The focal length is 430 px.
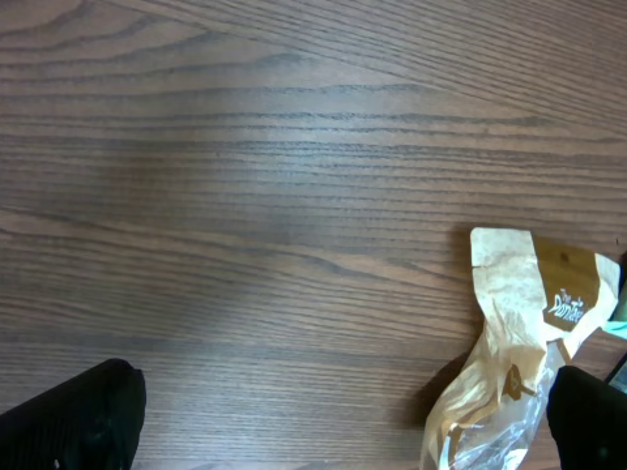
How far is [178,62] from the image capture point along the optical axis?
0.251 meters

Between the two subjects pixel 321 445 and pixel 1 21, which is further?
pixel 321 445

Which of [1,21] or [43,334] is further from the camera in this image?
[43,334]

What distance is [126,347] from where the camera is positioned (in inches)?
10.91

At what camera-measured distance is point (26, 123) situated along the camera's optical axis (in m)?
0.244

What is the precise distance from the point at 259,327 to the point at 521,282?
0.579ft

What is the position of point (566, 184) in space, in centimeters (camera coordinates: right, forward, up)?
(19.4, 31.2, 3.9)

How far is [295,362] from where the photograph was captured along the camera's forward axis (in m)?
0.300

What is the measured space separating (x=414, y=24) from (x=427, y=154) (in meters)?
0.084

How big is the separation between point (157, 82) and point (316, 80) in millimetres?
94

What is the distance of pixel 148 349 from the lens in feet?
0.918

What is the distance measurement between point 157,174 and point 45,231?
72mm

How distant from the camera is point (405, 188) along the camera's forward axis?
29.0 cm

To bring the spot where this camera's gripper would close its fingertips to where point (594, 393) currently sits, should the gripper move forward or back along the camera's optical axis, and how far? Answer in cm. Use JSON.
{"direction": "back", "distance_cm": 1.8}

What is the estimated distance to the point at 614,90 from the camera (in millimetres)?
304

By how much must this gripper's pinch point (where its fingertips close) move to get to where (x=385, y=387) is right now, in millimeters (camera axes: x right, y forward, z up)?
(49, 222, -81)

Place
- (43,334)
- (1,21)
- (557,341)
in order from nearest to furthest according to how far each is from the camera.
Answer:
(1,21), (43,334), (557,341)

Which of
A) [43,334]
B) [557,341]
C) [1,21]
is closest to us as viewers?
[1,21]

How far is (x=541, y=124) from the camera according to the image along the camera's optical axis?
299mm

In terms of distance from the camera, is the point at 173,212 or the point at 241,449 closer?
the point at 173,212

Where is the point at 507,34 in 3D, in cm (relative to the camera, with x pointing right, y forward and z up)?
(13.3, 28.2, 13.8)

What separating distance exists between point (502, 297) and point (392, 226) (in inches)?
3.39

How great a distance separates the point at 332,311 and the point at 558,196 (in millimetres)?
194

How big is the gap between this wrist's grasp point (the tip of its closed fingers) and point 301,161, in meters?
0.197

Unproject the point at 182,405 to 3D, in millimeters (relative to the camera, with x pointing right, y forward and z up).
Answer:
(-88, 291, -115)

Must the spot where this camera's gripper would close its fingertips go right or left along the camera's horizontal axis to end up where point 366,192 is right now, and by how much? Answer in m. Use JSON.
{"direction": "right", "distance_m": 0.030}

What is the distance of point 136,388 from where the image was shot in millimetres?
102
